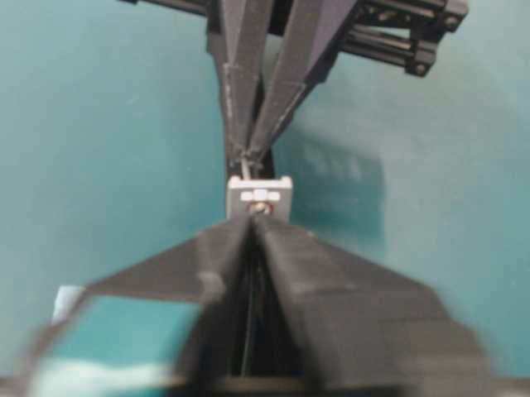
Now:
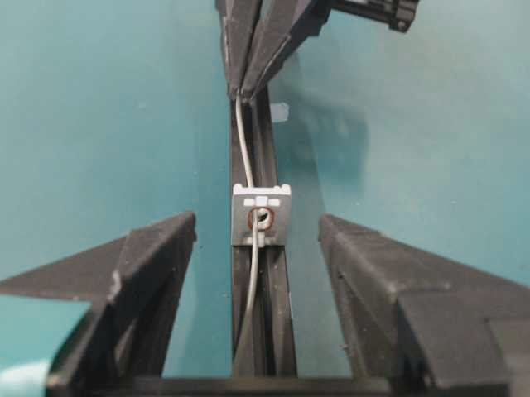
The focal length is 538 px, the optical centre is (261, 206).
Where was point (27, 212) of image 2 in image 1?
[11, 211]
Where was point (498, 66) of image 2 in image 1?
[495, 61]
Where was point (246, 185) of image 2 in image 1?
[243, 179]
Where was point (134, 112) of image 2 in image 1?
[123, 108]
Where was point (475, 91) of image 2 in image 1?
[473, 86]
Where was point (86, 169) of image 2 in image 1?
[73, 166]
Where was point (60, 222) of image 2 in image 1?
[45, 221]
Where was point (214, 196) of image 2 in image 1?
[207, 193]
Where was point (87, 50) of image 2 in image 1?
[73, 45]
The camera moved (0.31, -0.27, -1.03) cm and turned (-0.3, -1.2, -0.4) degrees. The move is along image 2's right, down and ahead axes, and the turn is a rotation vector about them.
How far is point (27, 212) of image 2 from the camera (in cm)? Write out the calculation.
Match in image 1: (11, 211)
Lens distortion: small
Without the rotation = (11, 211) rotated by (0.3, 1.2, 0.4) degrees = (25, 206)
Shift in y = 206 − 212 = -6 px, too small to triangulate
Estimated depth ≈ 24.9 cm
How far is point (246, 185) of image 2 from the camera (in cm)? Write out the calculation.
Match in image 1: (243, 179)
Lens distortion: small
Without the rotation = (243, 179) rotated by (0.3, 1.2, 0.4) degrees = (254, 176)
Shift in y = 176 − 185 = -9 px, too small to triangulate
Estimated depth ≈ 21.6 cm
